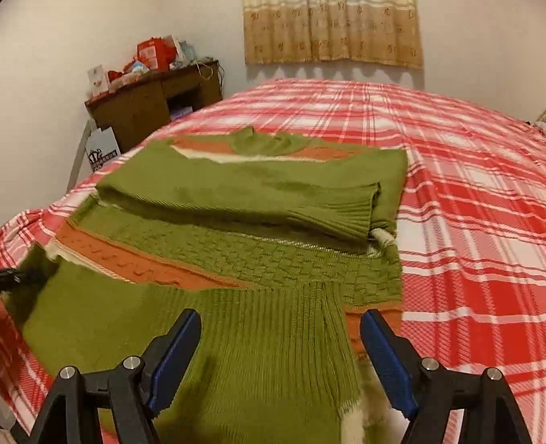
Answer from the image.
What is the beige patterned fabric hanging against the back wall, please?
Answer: A curtain
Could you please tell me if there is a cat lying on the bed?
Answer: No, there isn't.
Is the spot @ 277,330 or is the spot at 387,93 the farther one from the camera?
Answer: The spot at 387,93.
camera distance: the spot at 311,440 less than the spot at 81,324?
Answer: Yes.
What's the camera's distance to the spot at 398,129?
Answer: Approx. 418 millimeters.
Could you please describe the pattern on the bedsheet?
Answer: The bedsheet has a red and white striped pattern.
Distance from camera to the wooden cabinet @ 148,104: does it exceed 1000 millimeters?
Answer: Yes.
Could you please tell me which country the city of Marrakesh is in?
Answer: Marrakesh is in Morocco.
